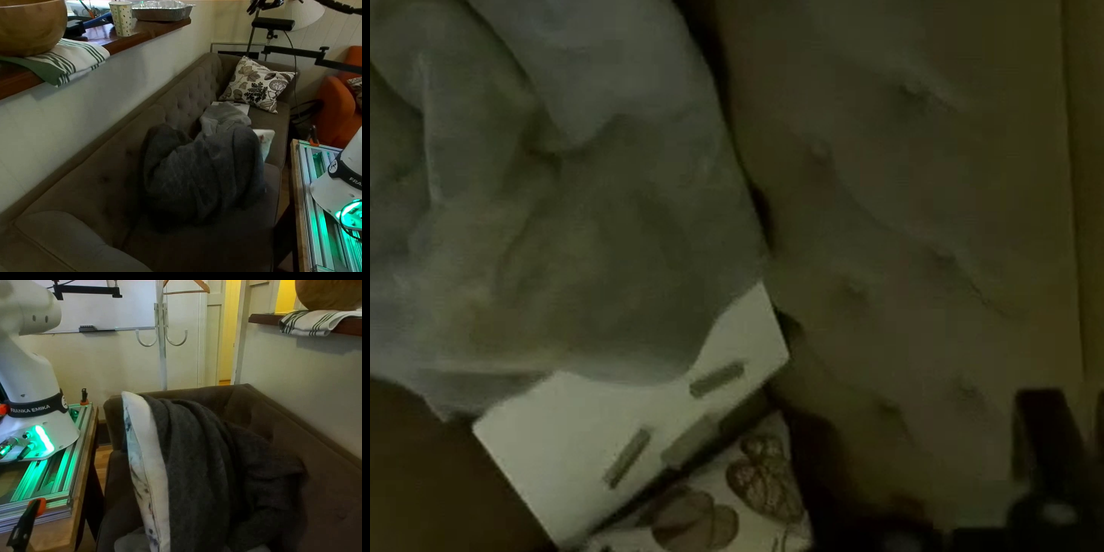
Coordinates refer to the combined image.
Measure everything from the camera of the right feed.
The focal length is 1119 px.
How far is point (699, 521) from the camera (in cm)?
116.3
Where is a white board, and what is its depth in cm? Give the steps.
Position in the image: (626, 431)
Opposite edges: (511, 485), (784, 340)
Size in the image = sqrt((784 - 511)**2 + (485 - 340)**2) = 309 px
Physical size ~ 31.2 cm
Depth = focal length * physical size / size in the image = 1119 * 31.2 / 309 = 113.0 cm
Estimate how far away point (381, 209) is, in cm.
76.8
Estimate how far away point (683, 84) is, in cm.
89.8
